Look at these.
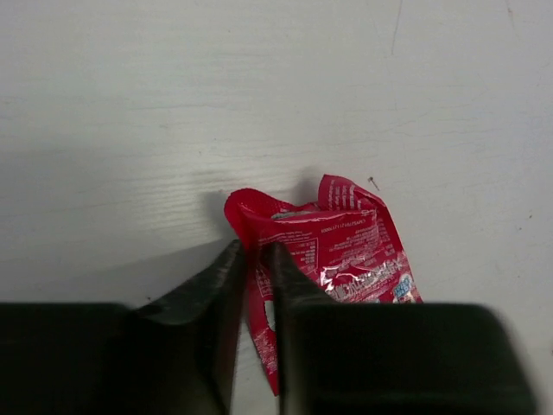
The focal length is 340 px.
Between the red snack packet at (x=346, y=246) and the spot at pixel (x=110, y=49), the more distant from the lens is the red snack packet at (x=346, y=246).
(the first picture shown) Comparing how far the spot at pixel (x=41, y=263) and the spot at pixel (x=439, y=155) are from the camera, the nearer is the spot at pixel (x=41, y=263).
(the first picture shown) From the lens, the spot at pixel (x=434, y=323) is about 0.03 metres away.
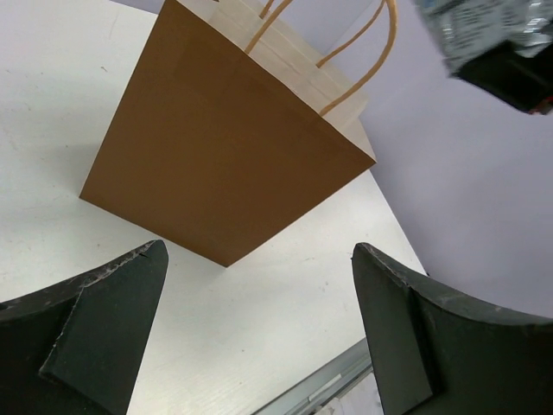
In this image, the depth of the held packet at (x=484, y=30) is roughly 0.24 metres.
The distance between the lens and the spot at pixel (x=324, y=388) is 0.48 metres.
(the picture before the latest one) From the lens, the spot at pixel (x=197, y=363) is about 0.07 metres away.
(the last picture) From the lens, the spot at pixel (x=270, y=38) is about 0.30 metres away.
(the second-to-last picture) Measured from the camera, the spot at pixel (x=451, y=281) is 0.21 metres away.
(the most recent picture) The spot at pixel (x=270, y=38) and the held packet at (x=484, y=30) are 0.16 metres apart.
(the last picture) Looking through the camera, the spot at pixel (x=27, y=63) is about 0.45 metres away.
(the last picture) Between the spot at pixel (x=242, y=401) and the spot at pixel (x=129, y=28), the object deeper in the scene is the spot at pixel (x=129, y=28).
